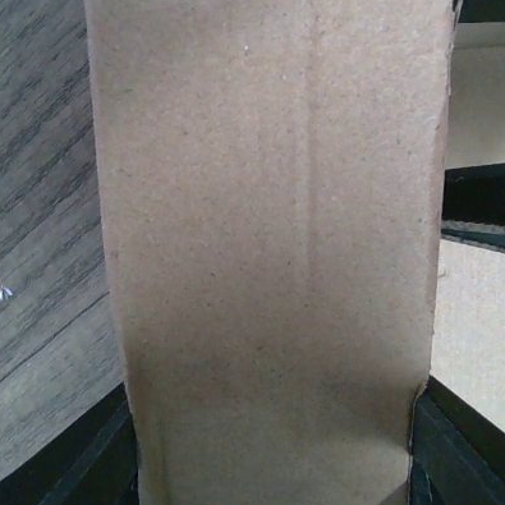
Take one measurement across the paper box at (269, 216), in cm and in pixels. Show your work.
True size ~ 4.8 cm
Edges: (102, 216), (439, 216)
Size in the image = 439 - 102 = 337 px
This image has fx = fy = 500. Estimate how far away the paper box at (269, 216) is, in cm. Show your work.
Depth = focal length * true size / size in the image = 500 * 4.8 / 337 = 7.1 cm
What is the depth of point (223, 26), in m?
0.07
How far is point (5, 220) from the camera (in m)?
0.16
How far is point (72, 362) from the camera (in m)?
0.17
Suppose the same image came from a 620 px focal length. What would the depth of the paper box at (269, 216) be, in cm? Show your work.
Depth = focal length * true size / size in the image = 620 * 4.8 / 337 = 8.8 cm
